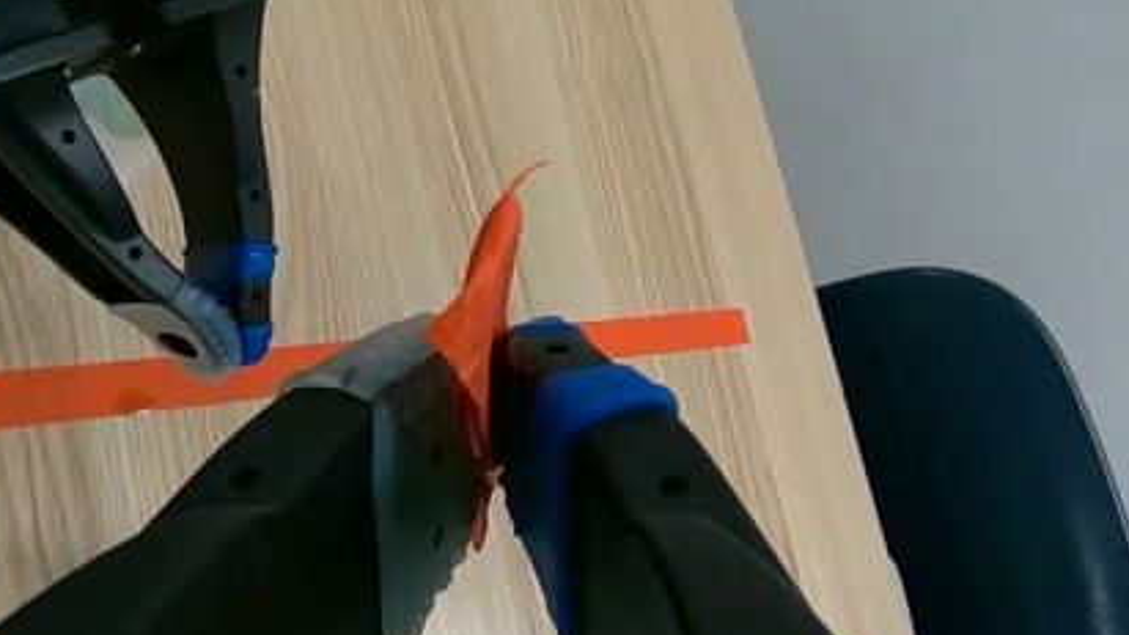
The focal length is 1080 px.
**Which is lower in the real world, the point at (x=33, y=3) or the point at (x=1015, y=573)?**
the point at (x=1015, y=573)

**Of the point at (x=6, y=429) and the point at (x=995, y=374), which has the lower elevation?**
the point at (x=6, y=429)

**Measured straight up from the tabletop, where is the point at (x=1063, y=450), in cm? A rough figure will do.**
around 7 centimeters

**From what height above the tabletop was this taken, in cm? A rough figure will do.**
around 40 centimeters

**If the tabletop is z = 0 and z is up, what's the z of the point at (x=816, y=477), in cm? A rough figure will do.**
around 0 centimeters

